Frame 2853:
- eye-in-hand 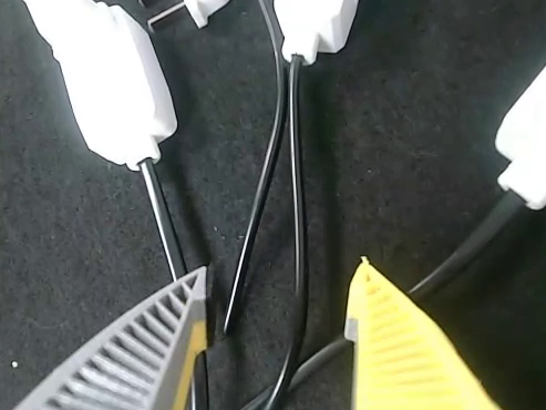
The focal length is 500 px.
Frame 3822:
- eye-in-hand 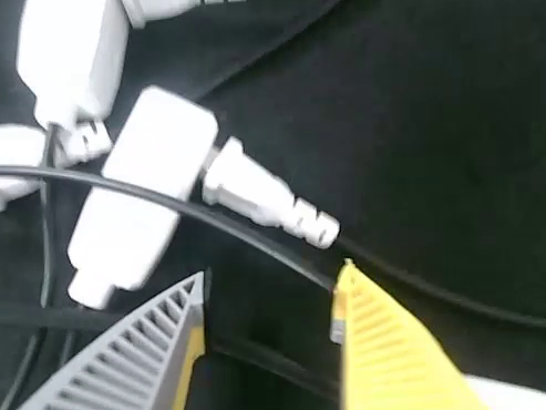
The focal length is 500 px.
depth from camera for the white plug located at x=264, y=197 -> 5.5 inches
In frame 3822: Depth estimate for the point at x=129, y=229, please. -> 5.0 inches
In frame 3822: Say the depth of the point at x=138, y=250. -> 5.0 inches
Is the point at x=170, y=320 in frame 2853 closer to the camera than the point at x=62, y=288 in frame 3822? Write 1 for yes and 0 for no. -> 1
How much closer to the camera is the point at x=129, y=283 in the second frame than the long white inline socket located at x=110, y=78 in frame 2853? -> 1.5 inches
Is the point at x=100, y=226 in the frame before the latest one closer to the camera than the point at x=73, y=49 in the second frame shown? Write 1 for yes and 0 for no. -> 0
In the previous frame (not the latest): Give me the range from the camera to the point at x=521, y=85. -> 5.5 inches
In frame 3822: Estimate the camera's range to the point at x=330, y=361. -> 5.7 inches
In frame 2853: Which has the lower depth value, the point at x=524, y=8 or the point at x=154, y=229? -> the point at x=524, y=8
